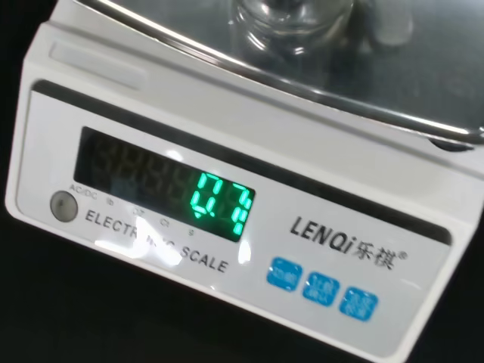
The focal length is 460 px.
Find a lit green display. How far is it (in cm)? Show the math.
Position in the image: (220, 206)
Edges: (77, 153), (247, 216)
Size in pixels = √((247 - 77)² + (216 - 153)²) = 181 px
Actual size ≈ 7.6 cm
Depth = focal length · actual size / size in pixels = 460 · 7.6 / 181 = 19.3 cm
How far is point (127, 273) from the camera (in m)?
0.23
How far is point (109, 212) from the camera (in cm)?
20.2
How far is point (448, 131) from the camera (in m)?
0.16
